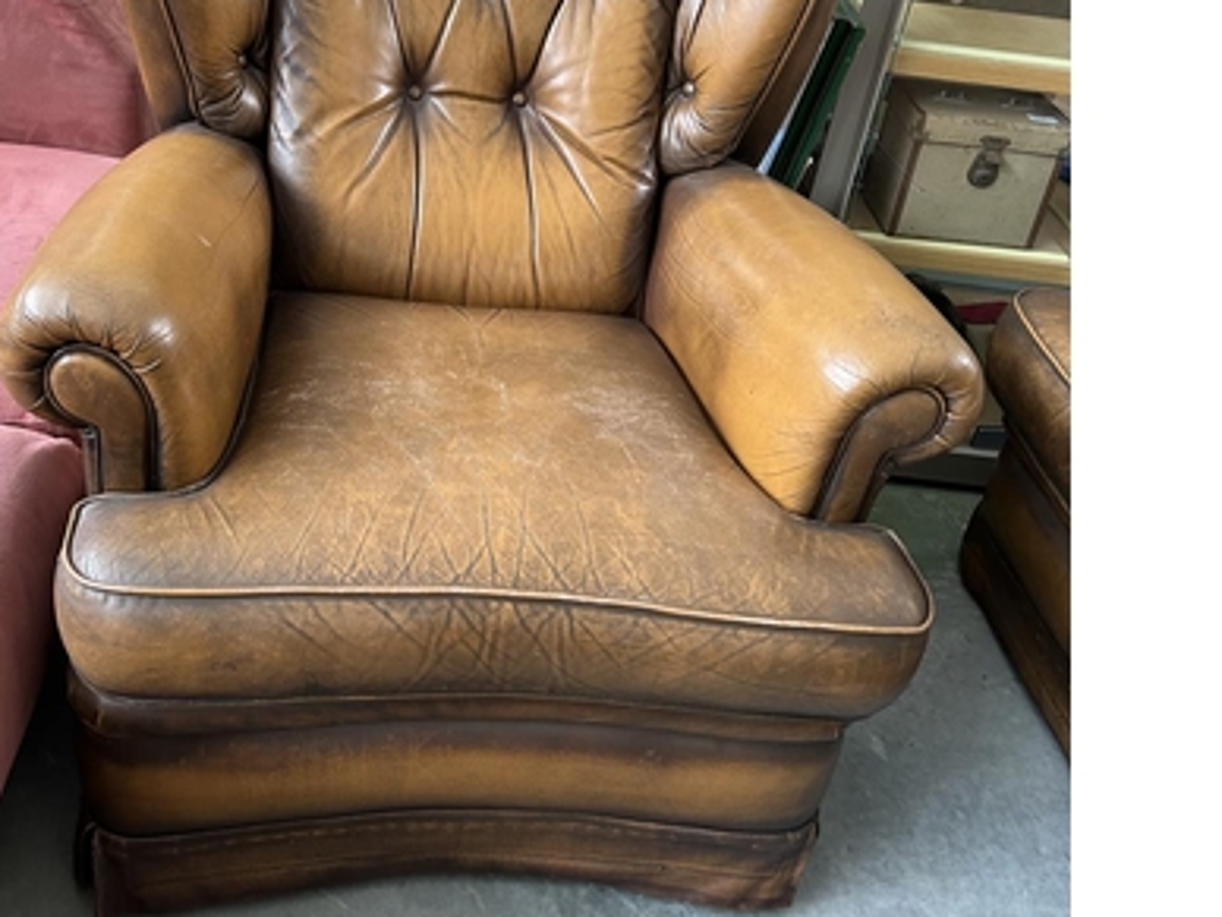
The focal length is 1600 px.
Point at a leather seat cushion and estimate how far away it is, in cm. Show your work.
Location: (480, 534)
Edges: (83, 508), (921, 578)
Size in the image = √((921 − 83)² + (578 − 508)²) = 841 px
Real size ≈ 68.4 cm
Distance = focal length × real size ÷ size in the image = 1600 × 68.4 ÷ 841 = 130.1 cm
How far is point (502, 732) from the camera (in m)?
1.36
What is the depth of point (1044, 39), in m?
1.93
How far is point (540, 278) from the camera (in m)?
1.68
